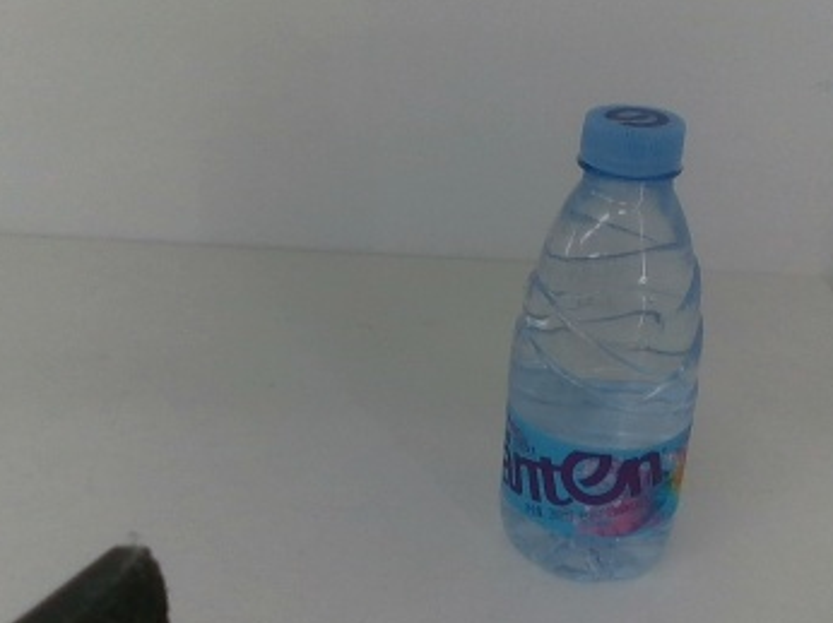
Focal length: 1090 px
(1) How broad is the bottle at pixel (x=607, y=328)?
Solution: about 62 millimetres
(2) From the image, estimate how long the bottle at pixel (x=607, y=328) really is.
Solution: about 167 millimetres
